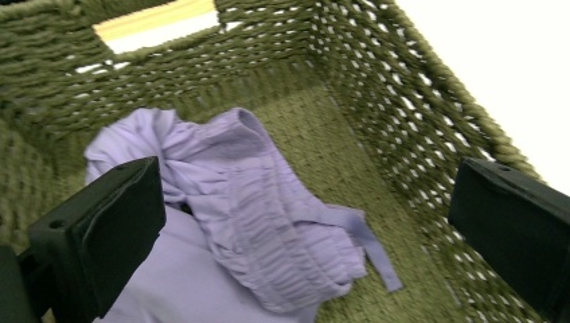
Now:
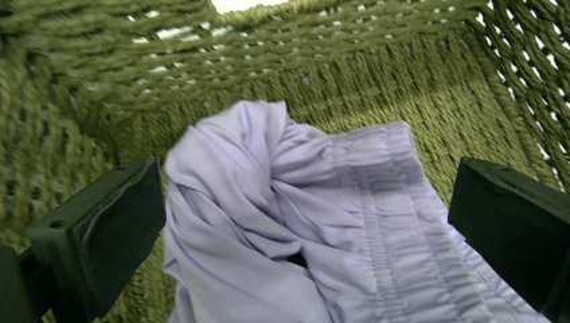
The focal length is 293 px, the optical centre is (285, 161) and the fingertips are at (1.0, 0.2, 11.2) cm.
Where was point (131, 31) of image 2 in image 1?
[57, 69]
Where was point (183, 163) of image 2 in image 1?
[96, 147]
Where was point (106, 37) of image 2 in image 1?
[40, 73]
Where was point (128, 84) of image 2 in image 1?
[60, 107]
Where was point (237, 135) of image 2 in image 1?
[133, 127]
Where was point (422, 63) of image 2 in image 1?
[279, 78]
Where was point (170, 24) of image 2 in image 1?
[83, 63]
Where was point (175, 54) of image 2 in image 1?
[92, 83]
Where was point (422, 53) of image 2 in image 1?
[279, 71]
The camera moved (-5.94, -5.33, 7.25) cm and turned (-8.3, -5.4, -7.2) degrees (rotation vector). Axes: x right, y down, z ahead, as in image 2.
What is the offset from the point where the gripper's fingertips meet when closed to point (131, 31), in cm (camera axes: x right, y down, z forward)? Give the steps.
Same point in image 1: (57, 69)
Lens distortion: small
With the camera's turn undone = (57, 69) rotated by (8.3, 5.4, 7.2) degrees = (101, 1)
Shift in x = 101 − 131 = -30 px
Pixels from centre = 101 − 285 = -184 px
Depth = (focal length × move right − pixels from centre × move ahead) ÷ shift = (293 × (-5.94) − (-184) × 7.25) ÷ (-30) = (-1740.42 − (-1334)) ÷ (-30) = -406.42 ÷ (-30) = 13.5 cm
Right of the camera = (x − centre x) × depth ÷ focal length = (131 − 285) × 13.5 ÷ 293 = -7.1 cm
Down from the camera = (y − centre y) × depth ÷ focal length = (31 − 161) × 13.5 ÷ 293 = -6.0 cm
From the fingertips = (right, down, depth) − fingertips = (-7.1, -6.0, 13.5) − (1.0, 0.2, 11.2) = (-8.1, -6.2, 2.3) cm
Is that point where the fingertips would close? no
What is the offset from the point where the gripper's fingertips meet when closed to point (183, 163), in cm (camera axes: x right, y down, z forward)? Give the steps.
Same point in image 1: (96, 147)
Lens distortion: small
With the camera's turn undone = (96, 147) rotated by (8.3, 5.4, 7.2) degrees = (135, 84)
Shift in y = 84 − 163 = -79 px
Pixels from centre = 84 − 161 = -77 px
Depth = (focal length × move down − pixels from centre × move ahead) ÷ shift = (293 × (-5.33) − (-77) × 7.25) ÷ (-79) = (-1561.69 − (-558.25)) ÷ (-79) = -1003.44 ÷ (-79) = 12.7 cm
Right of the camera = (x − centre x) × depth ÷ focal length = (183 − 285) × 12.7 ÷ 293 = -4.4 cm
Down from the camera = (y − centre y) × depth ÷ focal length = (163 − 161) × 12.7 ÷ 293 = 0.1 cm
From the fingertips = (right, down, depth) − fingertips = (-4.4, 0.1, 12.7) − (1.0, 0.2, 11.2) = (-5.4, -0.1, 1.5) cm
Is that point where the fingertips would close? no
